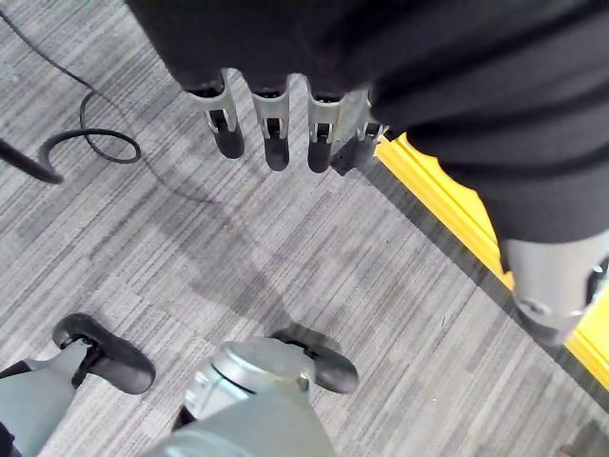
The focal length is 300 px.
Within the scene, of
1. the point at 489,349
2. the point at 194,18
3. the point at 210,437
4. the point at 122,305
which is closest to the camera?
the point at 194,18

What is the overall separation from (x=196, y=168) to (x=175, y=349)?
1.174 feet

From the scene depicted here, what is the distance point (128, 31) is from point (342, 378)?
30.87 inches

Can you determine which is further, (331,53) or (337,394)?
(337,394)

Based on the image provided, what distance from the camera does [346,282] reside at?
0.65 metres

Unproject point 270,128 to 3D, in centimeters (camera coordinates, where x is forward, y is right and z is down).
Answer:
(15.3, -2.1, -6.1)

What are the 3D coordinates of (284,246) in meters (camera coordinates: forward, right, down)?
(0.617, -0.056, 0.001)

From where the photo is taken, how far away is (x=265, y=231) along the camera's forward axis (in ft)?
2.00

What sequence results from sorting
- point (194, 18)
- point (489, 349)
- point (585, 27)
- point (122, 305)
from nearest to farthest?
point (585, 27) → point (194, 18) → point (122, 305) → point (489, 349)

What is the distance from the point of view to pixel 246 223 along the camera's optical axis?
0.60 metres

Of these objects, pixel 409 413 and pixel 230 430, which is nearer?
pixel 230 430

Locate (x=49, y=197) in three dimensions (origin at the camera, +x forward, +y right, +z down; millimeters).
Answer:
(536, -474, -88)

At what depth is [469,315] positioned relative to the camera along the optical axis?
74.0 cm

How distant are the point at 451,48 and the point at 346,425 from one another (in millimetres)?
743

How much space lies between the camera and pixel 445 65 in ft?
0.17

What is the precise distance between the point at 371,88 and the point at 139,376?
0.65 metres

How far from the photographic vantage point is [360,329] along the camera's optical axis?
66.1 centimetres

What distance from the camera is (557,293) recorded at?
0.256 ft

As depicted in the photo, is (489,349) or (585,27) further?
(489,349)

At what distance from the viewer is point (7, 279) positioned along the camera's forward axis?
20.62 inches

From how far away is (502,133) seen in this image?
0.184ft

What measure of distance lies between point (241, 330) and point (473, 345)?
0.57 metres

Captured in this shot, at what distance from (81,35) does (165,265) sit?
1.484 ft
